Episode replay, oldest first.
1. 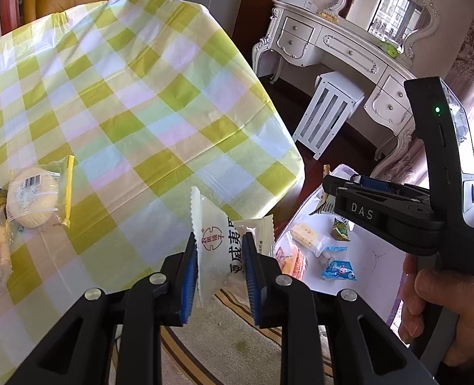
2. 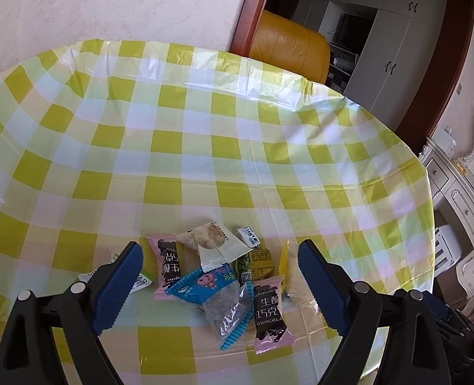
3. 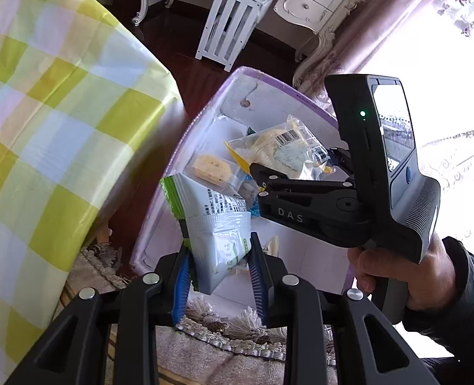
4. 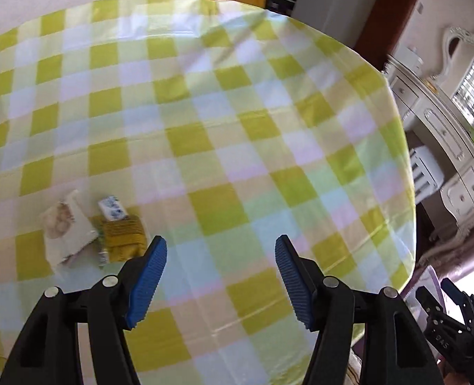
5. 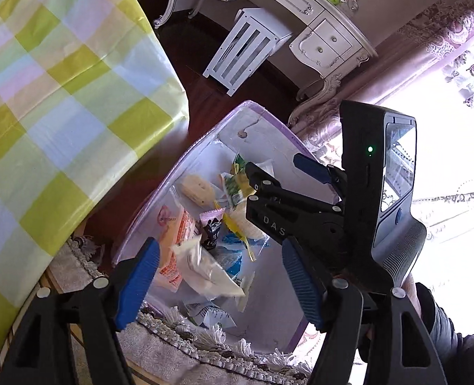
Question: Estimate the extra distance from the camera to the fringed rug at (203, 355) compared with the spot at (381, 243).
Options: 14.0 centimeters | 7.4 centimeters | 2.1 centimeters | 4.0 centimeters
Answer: 2.1 centimeters

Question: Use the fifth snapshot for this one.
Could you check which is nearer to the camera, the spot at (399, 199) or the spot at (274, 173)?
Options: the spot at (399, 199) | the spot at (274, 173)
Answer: the spot at (399, 199)

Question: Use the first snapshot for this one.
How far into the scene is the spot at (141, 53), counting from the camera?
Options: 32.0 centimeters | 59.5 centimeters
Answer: 32.0 centimeters

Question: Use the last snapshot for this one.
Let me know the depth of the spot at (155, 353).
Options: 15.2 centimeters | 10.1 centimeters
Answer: 10.1 centimeters

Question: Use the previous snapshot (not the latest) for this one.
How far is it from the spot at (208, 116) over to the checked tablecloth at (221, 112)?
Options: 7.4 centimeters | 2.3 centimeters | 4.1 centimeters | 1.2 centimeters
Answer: 2.3 centimeters

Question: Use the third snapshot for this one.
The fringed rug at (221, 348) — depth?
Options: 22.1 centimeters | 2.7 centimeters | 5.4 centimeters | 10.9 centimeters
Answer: 10.9 centimeters

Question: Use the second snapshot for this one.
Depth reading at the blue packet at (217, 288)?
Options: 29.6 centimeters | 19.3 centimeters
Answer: 19.3 centimeters

